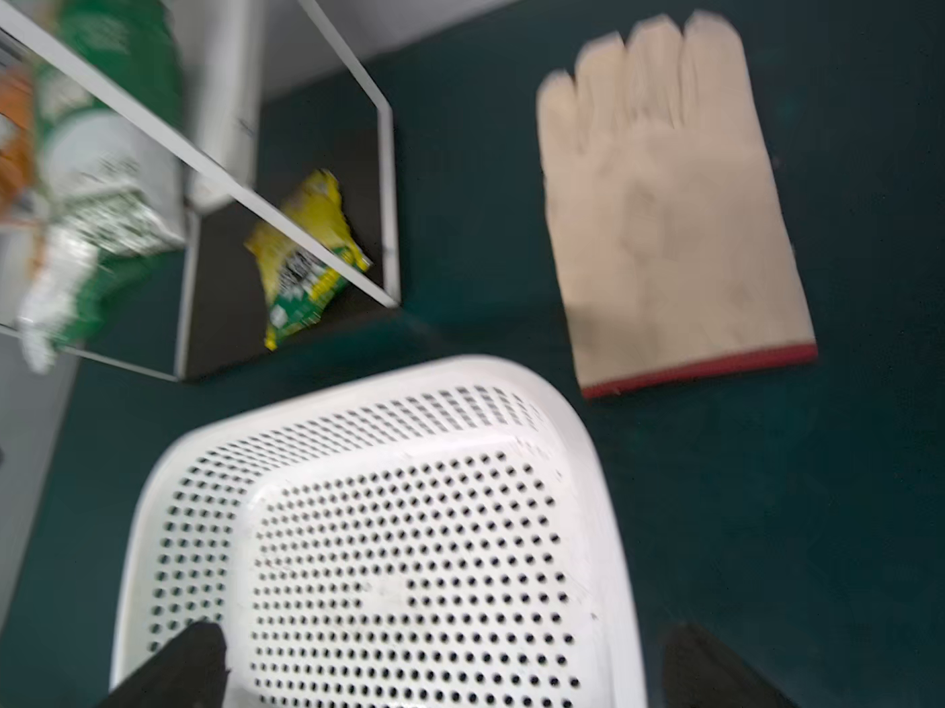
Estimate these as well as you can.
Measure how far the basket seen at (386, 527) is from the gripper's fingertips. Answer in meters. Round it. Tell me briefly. The basket sits 0.25 metres from the gripper's fingertips.
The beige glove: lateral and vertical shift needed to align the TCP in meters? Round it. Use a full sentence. In the wrist camera view, aligning the jaws with the beige glove takes a move of 0.15 metres right and 0.05 metres up.
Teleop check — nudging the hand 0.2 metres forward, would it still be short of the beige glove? Yep
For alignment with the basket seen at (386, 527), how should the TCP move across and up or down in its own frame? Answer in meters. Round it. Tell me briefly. The gripper should go 0.04 metres left and 0.15 metres down.
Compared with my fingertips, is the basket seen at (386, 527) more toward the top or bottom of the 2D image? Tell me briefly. The basket seen at (386, 527) is closer to the top edge than the fingertips.
